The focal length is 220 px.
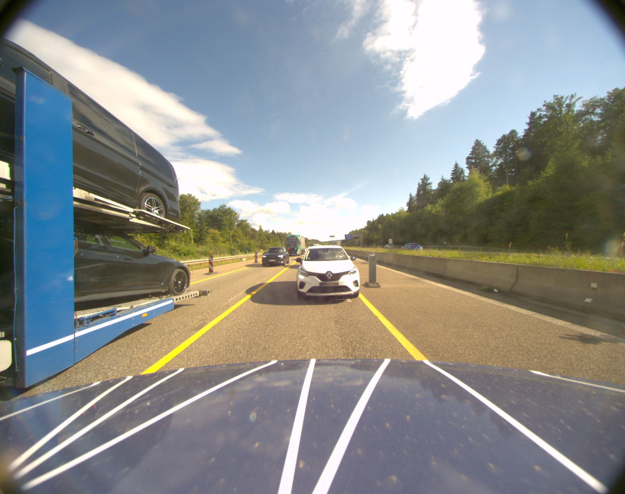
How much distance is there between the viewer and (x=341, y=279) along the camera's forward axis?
5912 mm

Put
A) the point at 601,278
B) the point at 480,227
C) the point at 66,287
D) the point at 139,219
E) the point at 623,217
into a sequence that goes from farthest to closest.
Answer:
the point at 480,227 > the point at 623,217 > the point at 601,278 > the point at 139,219 > the point at 66,287

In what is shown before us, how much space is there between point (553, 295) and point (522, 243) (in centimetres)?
3322

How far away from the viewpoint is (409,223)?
2568 inches

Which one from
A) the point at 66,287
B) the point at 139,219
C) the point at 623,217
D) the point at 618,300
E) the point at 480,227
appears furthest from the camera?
the point at 480,227

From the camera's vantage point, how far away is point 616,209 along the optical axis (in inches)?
801

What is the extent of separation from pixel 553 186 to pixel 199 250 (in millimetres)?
47686

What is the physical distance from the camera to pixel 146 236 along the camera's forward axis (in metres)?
4.91

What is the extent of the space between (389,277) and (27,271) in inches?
433

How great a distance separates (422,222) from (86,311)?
63122 mm

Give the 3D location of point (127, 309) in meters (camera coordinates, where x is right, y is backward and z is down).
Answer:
(-3.77, -4.43, 1.21)

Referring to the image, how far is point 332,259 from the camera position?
8055mm

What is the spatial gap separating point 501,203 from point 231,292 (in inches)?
1729

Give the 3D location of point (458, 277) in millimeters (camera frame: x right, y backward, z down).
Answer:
(5884, -8892, 1130)

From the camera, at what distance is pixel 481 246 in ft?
122

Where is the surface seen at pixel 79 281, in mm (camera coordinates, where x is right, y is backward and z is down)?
(-3096, -2906, 427)

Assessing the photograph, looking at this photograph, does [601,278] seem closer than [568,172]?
Yes

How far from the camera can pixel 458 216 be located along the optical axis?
4132cm

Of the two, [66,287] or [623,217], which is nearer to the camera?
[66,287]

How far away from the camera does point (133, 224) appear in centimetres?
395

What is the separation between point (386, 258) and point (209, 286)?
45.9ft

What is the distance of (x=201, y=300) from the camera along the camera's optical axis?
5.99 meters

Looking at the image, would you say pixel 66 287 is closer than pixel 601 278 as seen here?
Yes
